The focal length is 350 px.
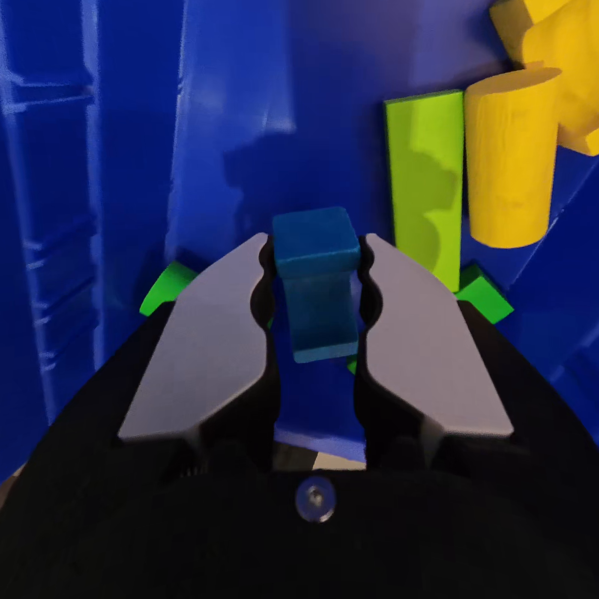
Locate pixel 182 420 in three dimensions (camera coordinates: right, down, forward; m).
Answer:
(-0.022, 0.022, 0.070)

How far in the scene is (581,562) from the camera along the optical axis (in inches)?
1.96

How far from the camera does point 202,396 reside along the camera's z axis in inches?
2.89

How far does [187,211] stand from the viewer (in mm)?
175

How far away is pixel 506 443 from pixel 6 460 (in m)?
0.164

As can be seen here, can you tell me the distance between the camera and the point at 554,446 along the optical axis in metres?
0.062

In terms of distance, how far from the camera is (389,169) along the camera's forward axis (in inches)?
5.47

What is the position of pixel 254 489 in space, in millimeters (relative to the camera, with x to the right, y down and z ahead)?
(-6, 27, 56)

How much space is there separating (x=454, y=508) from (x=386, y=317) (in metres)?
0.044

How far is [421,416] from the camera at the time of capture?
67mm

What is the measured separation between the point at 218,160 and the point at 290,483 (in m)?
0.143

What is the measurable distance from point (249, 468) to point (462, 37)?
15.7 cm

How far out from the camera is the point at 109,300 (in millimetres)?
160

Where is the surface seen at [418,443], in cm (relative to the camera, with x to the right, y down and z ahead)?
(2.1, 2.4, 6.3)

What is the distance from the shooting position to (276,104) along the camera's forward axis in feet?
0.459

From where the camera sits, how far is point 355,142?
0.145 meters
